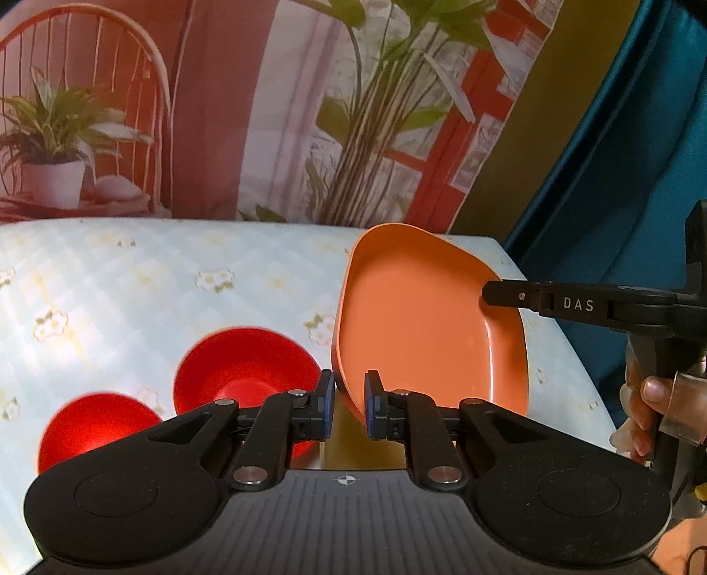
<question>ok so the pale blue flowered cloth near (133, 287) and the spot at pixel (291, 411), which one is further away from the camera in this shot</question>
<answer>The pale blue flowered cloth near (133, 287).</answer>
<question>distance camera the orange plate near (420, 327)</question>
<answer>Approx. 217 mm.</answer>
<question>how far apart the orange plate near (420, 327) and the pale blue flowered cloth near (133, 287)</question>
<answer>Approx. 310 mm.</answer>
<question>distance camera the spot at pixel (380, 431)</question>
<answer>Approx. 101 mm.</answer>
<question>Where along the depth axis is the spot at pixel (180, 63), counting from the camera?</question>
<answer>Approx. 311 mm.</answer>
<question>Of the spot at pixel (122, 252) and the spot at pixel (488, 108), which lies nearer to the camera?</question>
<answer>The spot at pixel (122, 252).</answer>
